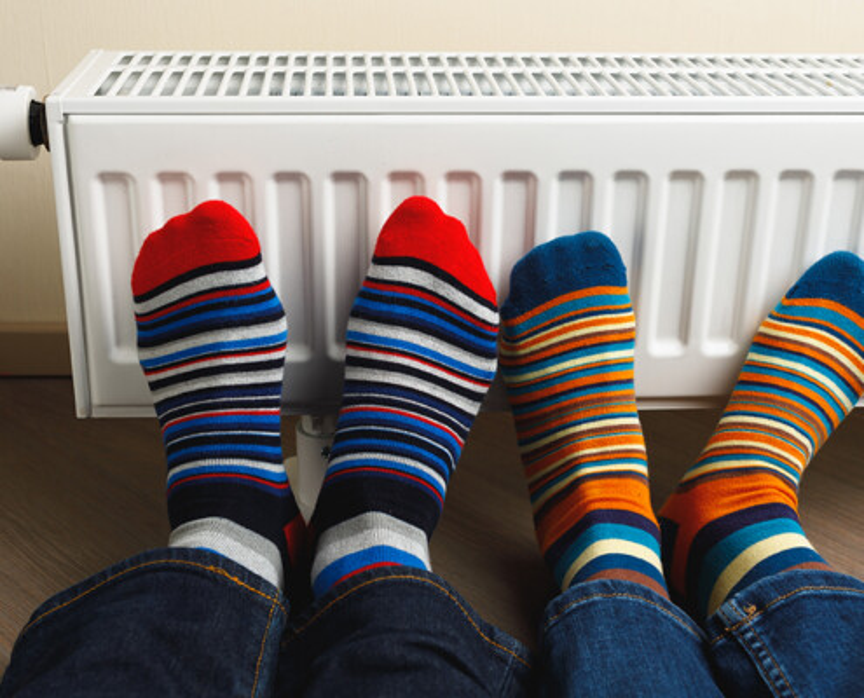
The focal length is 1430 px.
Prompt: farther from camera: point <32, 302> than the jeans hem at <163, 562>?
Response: Yep

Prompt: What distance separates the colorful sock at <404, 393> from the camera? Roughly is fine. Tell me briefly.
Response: It's roughly 106 cm from the lens.

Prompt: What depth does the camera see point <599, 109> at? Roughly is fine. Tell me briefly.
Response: That's 97 cm.

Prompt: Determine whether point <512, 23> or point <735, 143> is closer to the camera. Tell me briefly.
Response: Point <735, 143> is in front.

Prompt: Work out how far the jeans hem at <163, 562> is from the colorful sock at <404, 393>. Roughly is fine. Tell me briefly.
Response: The distance is about 25 cm.

